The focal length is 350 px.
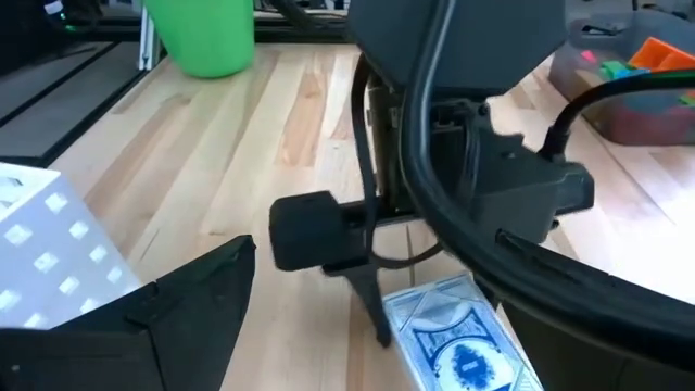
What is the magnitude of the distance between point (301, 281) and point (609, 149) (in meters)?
0.354

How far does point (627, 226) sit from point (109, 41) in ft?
2.579

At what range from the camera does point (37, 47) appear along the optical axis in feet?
2.071

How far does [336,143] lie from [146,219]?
19.7cm

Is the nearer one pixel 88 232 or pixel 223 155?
pixel 88 232

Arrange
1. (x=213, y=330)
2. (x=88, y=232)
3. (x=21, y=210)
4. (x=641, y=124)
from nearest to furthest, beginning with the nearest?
(x=213, y=330), (x=21, y=210), (x=88, y=232), (x=641, y=124)

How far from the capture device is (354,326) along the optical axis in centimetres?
23.5

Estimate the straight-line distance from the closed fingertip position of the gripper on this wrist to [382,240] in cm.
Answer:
18.0

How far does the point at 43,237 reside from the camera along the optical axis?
0.159 metres

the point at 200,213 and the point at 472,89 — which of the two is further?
the point at 200,213

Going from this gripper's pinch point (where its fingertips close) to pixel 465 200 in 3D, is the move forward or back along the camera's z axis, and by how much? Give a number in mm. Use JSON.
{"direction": "forward", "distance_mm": 25}

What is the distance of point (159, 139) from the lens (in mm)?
394

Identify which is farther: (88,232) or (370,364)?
(370,364)

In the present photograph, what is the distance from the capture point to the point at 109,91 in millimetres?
478

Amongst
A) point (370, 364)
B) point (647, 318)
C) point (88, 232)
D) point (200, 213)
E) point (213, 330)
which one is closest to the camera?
point (647, 318)

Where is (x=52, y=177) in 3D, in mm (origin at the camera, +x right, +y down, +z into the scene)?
(-135, -7, 161)

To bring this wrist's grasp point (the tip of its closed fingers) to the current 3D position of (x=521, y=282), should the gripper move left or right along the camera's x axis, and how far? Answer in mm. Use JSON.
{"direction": "right", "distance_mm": 26}

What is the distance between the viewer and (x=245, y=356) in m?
0.220

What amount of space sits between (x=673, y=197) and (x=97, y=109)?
640mm

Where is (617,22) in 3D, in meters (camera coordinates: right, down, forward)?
(0.372, -0.233, 0.478)

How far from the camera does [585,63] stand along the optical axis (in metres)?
0.424

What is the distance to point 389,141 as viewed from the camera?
151 millimetres

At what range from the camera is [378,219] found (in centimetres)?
16.5

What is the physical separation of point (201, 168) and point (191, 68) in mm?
207

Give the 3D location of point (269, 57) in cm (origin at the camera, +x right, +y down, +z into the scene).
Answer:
(-12.0, -21.6, 56.2)

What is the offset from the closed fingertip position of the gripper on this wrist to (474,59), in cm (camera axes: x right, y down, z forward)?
(3.1, -6.1, 0.4)

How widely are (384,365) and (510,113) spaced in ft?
1.127
